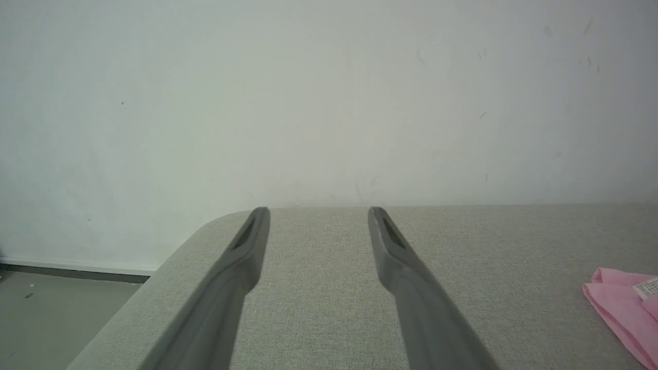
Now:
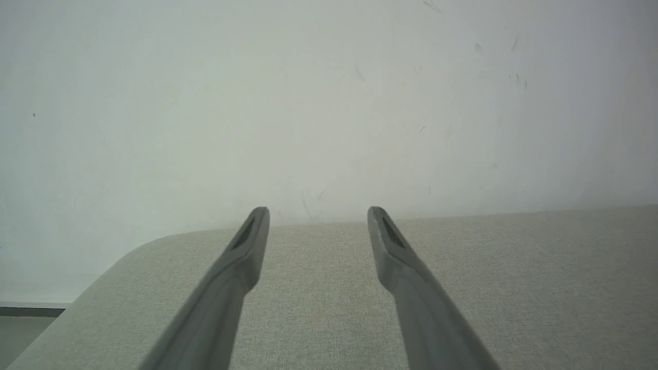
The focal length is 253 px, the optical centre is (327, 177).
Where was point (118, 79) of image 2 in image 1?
[195, 70]
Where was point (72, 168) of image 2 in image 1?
[152, 150]
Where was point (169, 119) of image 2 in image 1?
[238, 106]
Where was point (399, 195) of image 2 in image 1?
[453, 182]
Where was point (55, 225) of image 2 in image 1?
[135, 200]
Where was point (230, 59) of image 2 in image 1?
[295, 49]
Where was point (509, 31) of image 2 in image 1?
[581, 12]
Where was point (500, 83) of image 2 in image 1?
[570, 67]
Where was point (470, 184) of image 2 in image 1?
[530, 173]
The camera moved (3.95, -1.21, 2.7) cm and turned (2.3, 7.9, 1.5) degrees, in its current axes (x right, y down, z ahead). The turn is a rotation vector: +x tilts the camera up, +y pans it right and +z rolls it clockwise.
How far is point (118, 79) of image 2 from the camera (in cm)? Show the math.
In image 1: (195, 70)
Lens distortion: too large to triangulate
Estimated depth ≈ 43.8 cm
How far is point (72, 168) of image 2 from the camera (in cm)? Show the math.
In image 1: (152, 150)
Lens distortion: too large to triangulate
Estimated depth ≈ 51.3 cm
